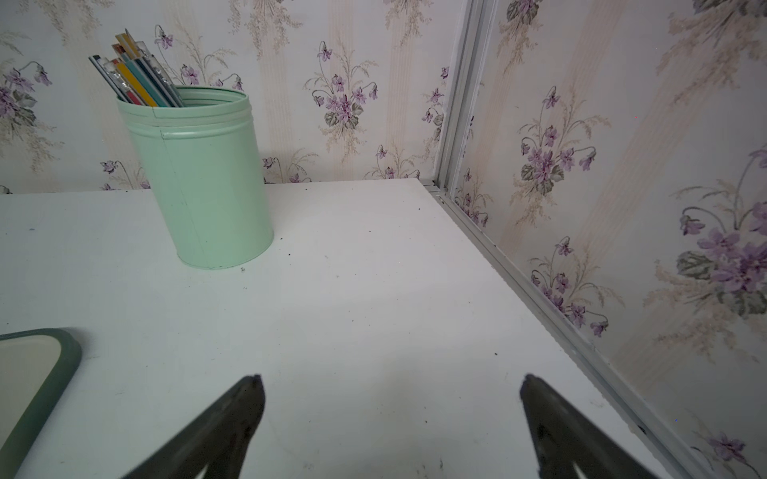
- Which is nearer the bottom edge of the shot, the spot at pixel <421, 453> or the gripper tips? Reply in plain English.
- The spot at pixel <421, 453> is closer to the bottom edge than the gripper tips.
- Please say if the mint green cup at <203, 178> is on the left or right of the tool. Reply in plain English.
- For the mint green cup at <203, 178>, it's left.
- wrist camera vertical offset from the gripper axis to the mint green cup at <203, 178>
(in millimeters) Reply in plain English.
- Estimate: 24 millimetres up.
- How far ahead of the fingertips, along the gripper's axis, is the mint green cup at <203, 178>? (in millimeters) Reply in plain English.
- 183 millimetres ahead.
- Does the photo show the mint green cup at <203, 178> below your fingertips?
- No.
